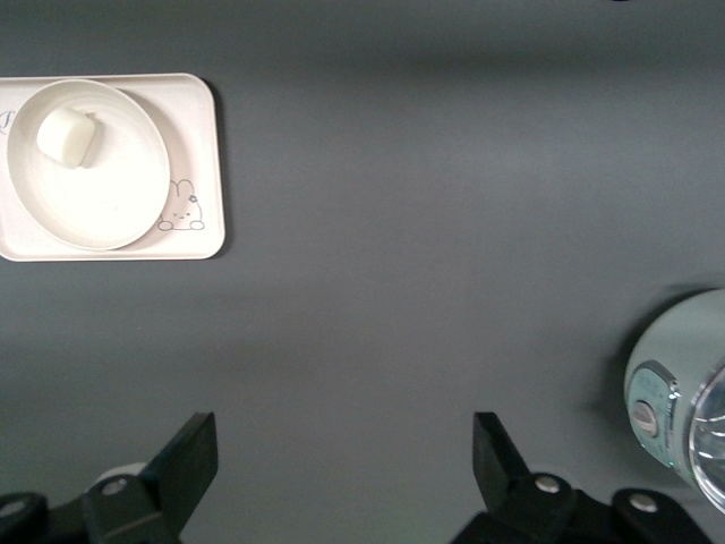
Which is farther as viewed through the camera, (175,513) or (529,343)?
(529,343)

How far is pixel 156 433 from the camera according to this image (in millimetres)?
621

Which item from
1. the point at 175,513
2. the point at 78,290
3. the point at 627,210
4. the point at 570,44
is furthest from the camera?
the point at 78,290

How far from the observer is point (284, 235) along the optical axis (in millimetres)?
556

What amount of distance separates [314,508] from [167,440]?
23.5 cm

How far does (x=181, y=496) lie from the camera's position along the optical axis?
12.5 cm

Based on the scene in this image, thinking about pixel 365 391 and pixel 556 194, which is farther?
pixel 365 391

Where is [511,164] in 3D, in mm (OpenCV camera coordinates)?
(177, -132, 530)

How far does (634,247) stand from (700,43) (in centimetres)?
23.9

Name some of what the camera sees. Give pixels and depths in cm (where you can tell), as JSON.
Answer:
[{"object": "bun", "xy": [67, 136], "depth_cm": 50.9}, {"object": "glass-lidded pale green pot", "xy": [680, 391]}]

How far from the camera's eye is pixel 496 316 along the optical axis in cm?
57.1

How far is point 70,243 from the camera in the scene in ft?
1.823

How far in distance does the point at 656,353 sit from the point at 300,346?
436 mm

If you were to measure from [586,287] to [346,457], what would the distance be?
39.9cm

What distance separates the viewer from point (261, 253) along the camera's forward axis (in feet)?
1.845

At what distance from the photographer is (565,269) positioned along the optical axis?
1.822 ft

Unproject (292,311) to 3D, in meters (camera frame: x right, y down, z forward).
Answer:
(-0.096, 0.049, 0.577)

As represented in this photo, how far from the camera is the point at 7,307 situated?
589 millimetres
